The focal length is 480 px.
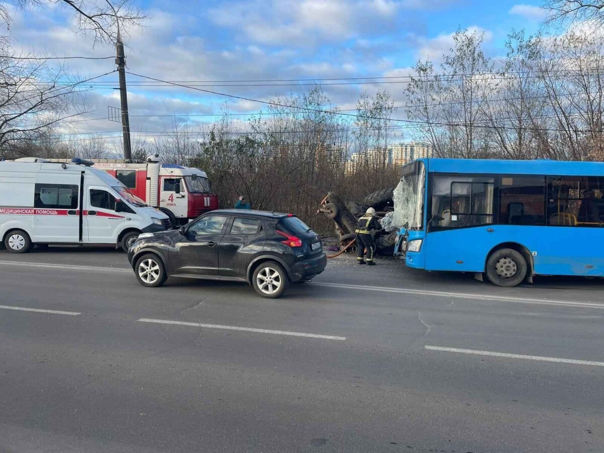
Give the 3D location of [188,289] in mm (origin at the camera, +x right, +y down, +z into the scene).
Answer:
(-2227, 1230, 9508)

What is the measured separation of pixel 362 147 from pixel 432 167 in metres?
15.4

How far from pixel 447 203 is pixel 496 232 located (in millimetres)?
1209

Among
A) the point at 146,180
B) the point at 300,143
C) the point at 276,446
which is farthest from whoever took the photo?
the point at 300,143

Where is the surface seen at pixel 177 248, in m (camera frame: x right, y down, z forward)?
(-2.39, 0.42, 9.31)

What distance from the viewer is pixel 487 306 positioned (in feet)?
28.6

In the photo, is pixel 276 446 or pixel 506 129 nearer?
pixel 276 446

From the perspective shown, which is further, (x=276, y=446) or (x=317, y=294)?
(x=317, y=294)

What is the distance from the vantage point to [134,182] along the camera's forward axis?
20672 mm

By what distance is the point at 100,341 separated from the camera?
243 inches

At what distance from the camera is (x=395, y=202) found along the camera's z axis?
12789 millimetres

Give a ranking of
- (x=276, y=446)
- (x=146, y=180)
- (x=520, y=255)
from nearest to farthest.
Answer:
(x=276, y=446) → (x=520, y=255) → (x=146, y=180)

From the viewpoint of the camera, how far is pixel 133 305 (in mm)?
8172

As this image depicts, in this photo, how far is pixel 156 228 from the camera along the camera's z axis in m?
14.6

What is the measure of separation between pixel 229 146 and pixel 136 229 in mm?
11329

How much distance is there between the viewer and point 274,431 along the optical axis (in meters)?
3.92

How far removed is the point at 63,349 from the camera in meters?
5.83

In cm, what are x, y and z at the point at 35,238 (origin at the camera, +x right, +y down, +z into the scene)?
(-790, 35, 1437)

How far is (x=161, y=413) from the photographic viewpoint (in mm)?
4188

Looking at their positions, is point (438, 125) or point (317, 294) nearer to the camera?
point (317, 294)

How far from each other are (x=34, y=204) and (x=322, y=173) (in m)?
13.7

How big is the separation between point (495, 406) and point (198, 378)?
289 centimetres

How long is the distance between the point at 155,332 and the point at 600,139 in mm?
19386
